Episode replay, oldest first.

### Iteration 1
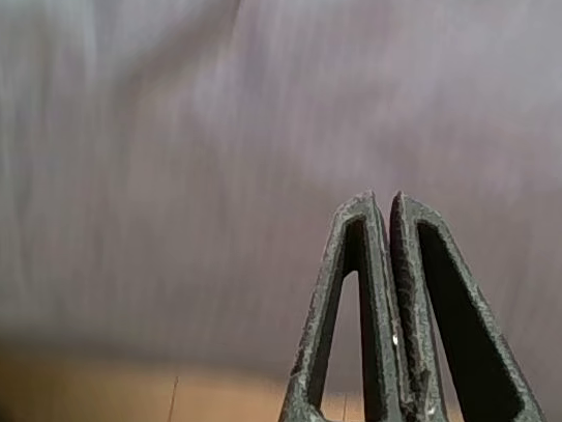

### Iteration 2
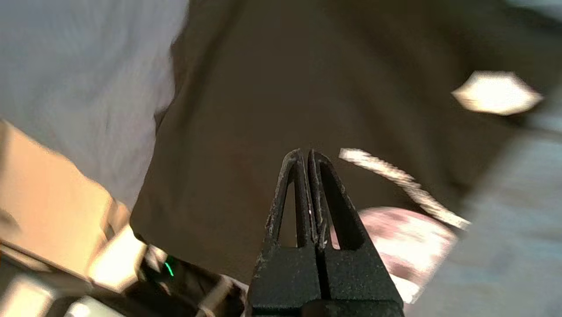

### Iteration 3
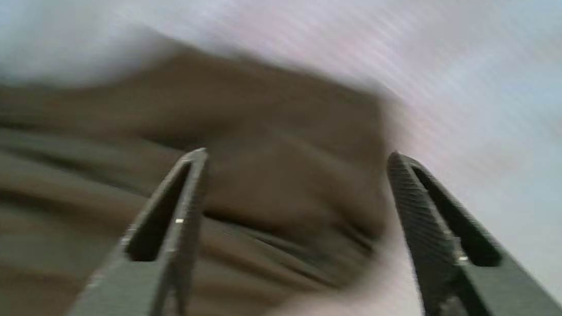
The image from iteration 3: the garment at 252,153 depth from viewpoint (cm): 23
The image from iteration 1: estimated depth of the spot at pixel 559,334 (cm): 26
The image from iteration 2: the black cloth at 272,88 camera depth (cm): 23
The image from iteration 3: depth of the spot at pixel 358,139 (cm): 24
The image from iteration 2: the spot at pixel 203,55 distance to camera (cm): 23
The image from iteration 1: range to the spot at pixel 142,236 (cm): 24
